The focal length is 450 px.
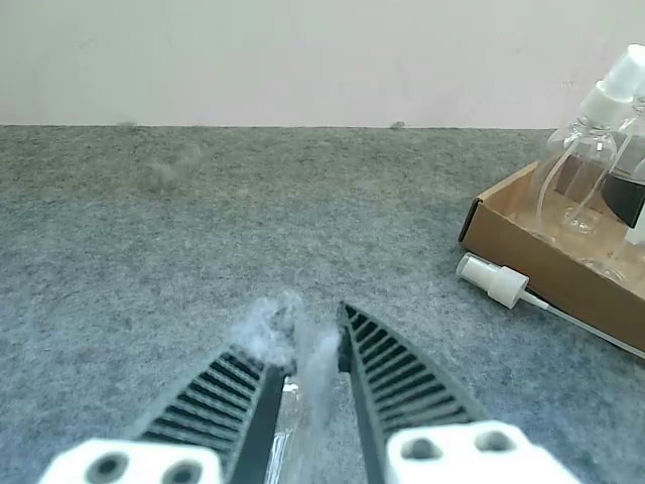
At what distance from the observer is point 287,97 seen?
42.9 cm

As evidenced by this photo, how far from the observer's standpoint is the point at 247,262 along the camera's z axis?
293 mm

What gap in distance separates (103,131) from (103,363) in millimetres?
247

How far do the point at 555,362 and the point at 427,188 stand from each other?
178mm

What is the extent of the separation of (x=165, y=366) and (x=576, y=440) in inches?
8.10

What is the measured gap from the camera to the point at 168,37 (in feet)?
1.230

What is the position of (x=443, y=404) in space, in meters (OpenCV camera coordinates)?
(0.024, 0.032, 0.089)

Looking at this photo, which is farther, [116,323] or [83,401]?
[116,323]

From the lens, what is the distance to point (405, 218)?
352 millimetres

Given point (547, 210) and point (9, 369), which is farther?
point (547, 210)

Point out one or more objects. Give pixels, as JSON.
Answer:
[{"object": "topless bottle", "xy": [287, 426]}]

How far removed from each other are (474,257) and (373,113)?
0.217 metres

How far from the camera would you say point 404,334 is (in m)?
0.262

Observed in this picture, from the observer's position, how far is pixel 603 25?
0.454 meters

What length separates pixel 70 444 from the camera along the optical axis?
7.66 inches

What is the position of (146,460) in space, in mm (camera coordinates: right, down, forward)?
(-28, 34, 72)

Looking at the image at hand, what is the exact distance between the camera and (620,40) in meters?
0.469

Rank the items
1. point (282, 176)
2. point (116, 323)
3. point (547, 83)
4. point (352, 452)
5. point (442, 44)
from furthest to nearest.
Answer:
1. point (547, 83)
2. point (442, 44)
3. point (282, 176)
4. point (116, 323)
5. point (352, 452)
